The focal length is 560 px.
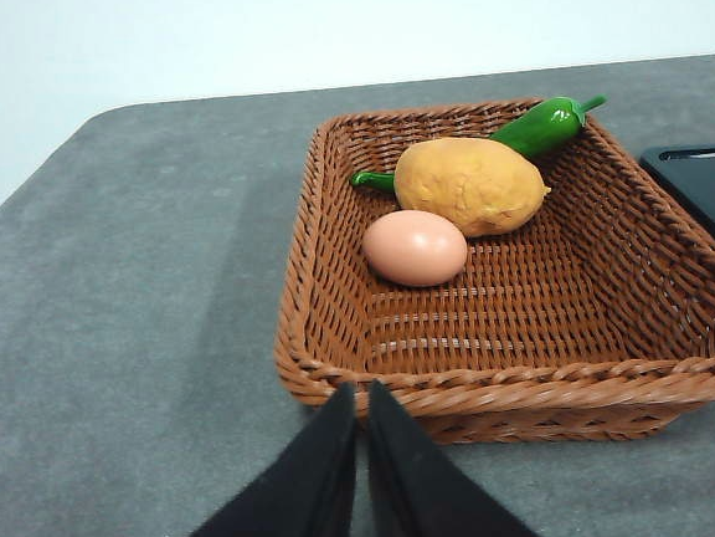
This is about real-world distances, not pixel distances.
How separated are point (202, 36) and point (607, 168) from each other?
1.676 feet

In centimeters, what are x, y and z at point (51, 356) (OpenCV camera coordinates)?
(-17.0, 4.9, 31.8)

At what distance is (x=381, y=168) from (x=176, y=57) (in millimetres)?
377

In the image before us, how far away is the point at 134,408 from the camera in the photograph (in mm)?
281

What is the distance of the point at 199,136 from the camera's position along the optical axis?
597mm

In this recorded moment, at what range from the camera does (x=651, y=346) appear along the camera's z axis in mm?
267

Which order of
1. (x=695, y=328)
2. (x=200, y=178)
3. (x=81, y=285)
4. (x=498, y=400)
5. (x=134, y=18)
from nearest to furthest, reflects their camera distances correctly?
(x=498, y=400), (x=695, y=328), (x=81, y=285), (x=200, y=178), (x=134, y=18)

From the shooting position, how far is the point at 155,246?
0.41 m

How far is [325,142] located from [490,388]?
0.25 metres

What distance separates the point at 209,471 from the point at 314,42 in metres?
0.56

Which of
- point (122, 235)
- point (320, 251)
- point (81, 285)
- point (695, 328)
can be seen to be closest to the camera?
point (695, 328)

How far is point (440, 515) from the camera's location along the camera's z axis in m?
0.07

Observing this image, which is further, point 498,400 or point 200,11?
point 200,11

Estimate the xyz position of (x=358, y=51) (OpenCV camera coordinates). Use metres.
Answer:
(0.001, -0.265, 0.687)

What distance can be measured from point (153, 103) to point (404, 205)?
475 millimetres

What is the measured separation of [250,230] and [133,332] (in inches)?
4.83

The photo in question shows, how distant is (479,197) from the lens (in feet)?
1.09

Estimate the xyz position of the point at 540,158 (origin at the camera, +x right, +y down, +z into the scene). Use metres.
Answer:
(0.131, -0.079, 0.401)

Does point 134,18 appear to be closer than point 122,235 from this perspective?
No

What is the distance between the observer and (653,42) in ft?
2.32

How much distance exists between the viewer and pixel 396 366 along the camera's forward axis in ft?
0.92

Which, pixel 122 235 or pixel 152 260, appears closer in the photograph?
pixel 152 260

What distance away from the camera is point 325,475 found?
0.278ft
